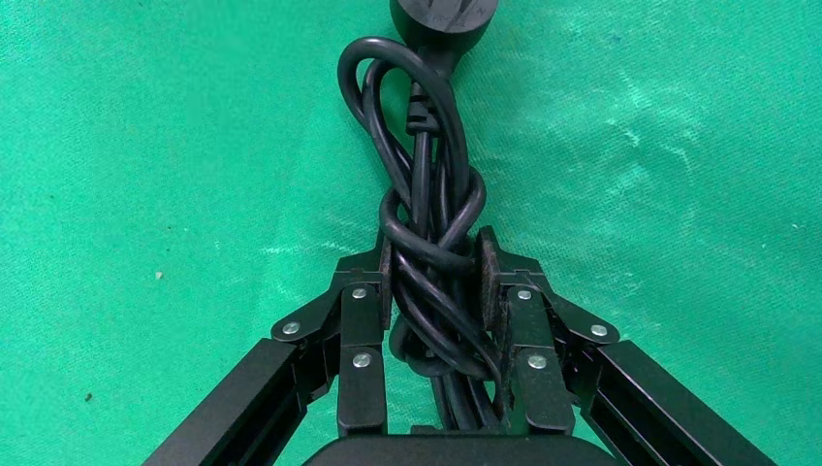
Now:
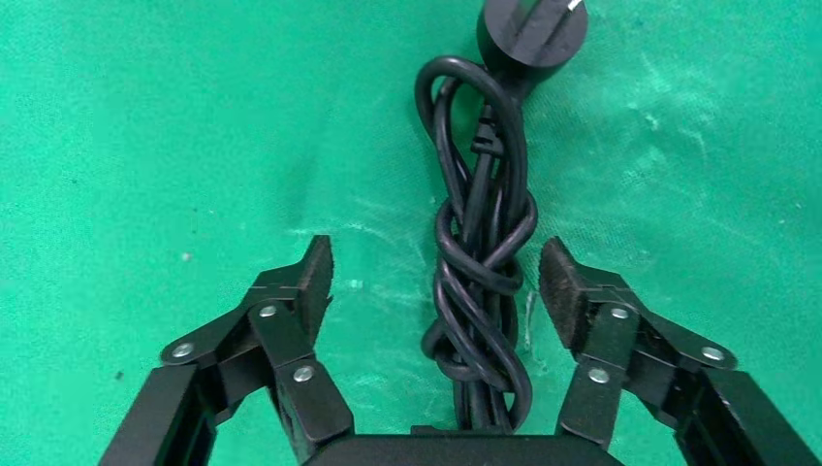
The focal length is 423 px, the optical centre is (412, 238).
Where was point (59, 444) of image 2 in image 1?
out of view
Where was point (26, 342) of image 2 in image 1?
out of view
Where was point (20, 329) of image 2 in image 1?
out of view
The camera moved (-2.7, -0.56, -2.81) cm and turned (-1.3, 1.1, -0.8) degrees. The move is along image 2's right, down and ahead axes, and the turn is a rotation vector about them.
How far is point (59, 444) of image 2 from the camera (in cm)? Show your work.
Same point in image 1: out of view, so can't triangulate
Estimated depth ≈ 18.9 cm
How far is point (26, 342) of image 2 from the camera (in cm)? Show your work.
Same point in image 1: out of view, so can't triangulate
Estimated depth ≈ 18.3 cm
